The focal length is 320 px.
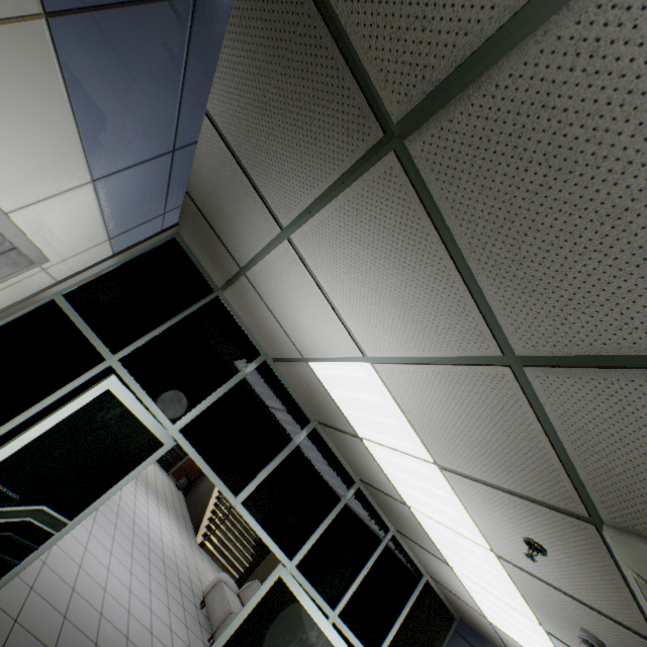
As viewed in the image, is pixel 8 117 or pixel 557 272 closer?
pixel 557 272

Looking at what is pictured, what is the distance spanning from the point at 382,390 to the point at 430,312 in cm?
97

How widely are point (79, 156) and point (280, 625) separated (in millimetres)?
4499

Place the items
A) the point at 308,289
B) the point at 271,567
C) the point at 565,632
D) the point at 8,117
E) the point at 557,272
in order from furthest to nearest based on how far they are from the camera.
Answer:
the point at 271,567
the point at 565,632
the point at 308,289
the point at 8,117
the point at 557,272

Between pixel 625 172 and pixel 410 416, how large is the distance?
5.90 feet

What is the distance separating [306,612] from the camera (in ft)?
11.5

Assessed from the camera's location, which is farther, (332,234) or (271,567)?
(271,567)

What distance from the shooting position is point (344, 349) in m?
2.38

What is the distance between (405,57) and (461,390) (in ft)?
4.75

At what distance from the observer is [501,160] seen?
3.11 feet

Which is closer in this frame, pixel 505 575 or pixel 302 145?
pixel 302 145

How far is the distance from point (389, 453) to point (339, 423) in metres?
0.70

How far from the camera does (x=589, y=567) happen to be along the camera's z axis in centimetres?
183

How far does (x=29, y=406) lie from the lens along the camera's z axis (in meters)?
2.83

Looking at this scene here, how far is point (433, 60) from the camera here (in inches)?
36.3

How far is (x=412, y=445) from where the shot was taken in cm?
252

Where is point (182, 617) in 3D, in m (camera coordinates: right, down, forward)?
(-2.59, 5.40, 5.95)

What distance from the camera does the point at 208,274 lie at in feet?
12.0

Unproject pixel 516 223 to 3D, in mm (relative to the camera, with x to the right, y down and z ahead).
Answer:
(609, -315, 1023)

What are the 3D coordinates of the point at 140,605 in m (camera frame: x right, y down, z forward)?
(-2.85, 4.38, 5.03)

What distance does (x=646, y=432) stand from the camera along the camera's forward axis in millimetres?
1125

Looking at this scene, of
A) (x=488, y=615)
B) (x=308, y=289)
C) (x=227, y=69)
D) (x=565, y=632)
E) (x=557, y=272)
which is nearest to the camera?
(x=557, y=272)

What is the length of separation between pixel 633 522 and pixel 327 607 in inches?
152
